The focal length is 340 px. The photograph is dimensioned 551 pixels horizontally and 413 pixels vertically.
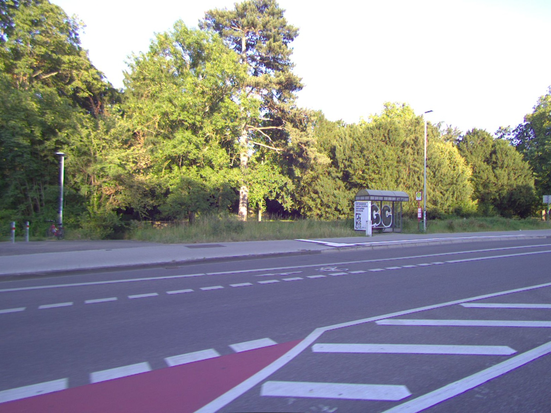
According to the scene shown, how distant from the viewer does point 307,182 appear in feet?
191

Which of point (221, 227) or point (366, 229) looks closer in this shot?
point (221, 227)

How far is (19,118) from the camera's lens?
18125 mm

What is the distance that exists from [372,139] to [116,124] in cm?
4065

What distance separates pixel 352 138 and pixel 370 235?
36.2m

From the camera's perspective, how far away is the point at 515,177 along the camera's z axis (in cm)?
5430

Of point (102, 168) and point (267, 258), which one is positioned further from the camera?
point (102, 168)

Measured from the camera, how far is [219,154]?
83.2ft

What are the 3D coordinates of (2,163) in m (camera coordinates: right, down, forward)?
(-15.79, -2.38, 19.32)

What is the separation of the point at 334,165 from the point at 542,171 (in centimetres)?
4242

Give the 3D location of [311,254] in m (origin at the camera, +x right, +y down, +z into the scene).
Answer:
(1.30, 1.66, 12.18)

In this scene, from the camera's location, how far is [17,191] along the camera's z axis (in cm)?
1894

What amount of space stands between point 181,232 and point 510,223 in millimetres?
30101

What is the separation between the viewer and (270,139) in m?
44.1

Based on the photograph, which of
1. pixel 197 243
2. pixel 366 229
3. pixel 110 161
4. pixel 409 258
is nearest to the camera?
pixel 409 258

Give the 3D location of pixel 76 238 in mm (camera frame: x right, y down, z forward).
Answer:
(-9950, 1530, 16822)

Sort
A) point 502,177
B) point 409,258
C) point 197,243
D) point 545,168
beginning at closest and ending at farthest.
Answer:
point 409,258 → point 197,243 → point 502,177 → point 545,168

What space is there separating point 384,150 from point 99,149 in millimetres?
37531

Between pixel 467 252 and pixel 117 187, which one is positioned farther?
pixel 117 187

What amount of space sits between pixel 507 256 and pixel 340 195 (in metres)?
41.8

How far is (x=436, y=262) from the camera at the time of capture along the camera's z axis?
32.4 ft

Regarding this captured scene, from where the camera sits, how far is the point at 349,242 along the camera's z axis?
15.3 m

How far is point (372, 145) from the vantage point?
5012 centimetres
